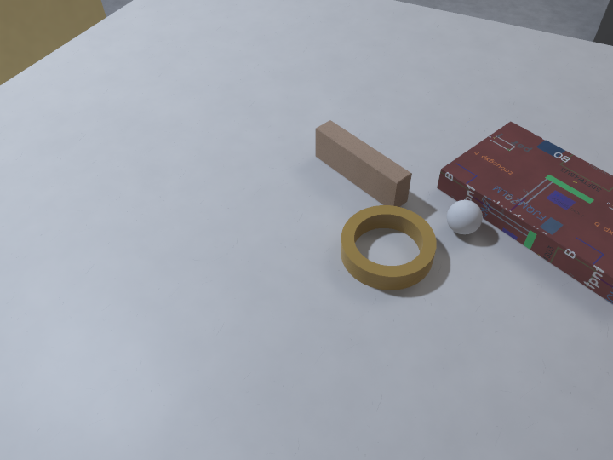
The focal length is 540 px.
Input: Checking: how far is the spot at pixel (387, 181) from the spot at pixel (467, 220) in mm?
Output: 101
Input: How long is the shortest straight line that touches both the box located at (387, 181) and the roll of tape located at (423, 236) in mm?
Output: 13
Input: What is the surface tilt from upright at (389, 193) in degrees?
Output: 0
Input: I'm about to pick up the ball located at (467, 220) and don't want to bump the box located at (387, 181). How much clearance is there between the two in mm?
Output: 54
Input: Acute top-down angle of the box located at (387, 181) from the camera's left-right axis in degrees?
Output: 49
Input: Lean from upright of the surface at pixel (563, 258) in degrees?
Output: 0
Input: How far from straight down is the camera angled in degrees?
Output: 42
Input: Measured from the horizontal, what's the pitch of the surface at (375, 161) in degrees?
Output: 1
